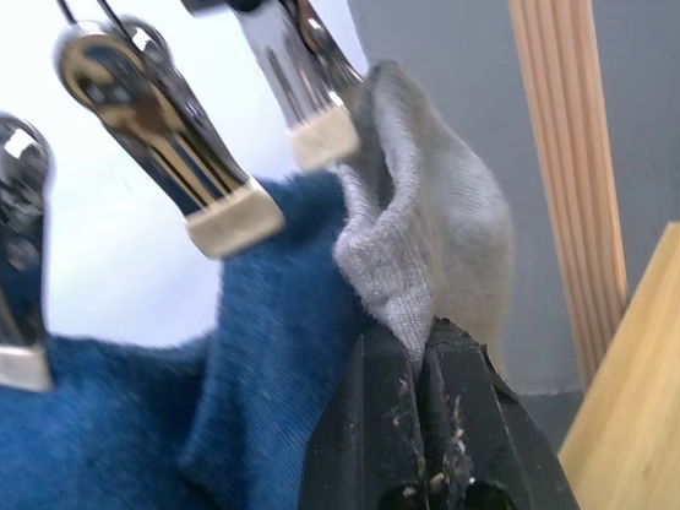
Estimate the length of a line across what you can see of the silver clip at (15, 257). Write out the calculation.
Real span ≈ 4.6 cm
Endpoints: (15, 118), (15, 386)
Span in pixels = 386 - 118 = 268 px
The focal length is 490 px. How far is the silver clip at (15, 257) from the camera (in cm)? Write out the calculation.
Depth = focal length * real span / span in pixels = 490 * 4.6 / 268 = 8.4 cm
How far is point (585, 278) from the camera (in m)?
0.359
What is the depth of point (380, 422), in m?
0.065
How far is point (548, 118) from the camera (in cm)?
30.7
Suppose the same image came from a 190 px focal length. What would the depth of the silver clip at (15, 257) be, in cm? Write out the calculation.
Depth = focal length * real span / span in pixels = 190 * 4.6 / 268 = 3.3 cm
